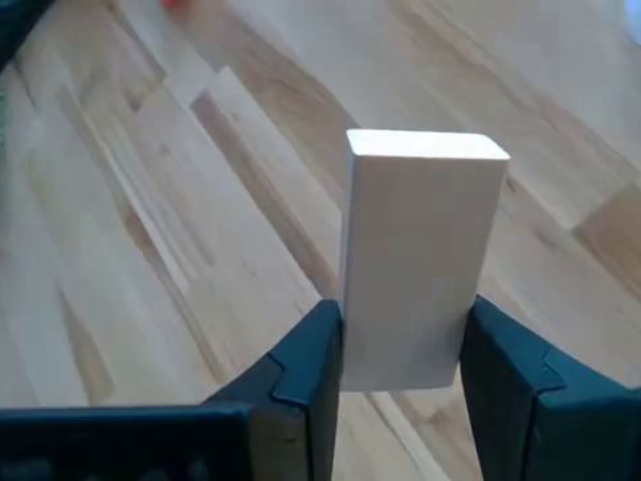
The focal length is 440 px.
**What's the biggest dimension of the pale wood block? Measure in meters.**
0.065

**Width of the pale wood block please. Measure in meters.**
0.032

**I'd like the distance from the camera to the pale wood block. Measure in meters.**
0.096

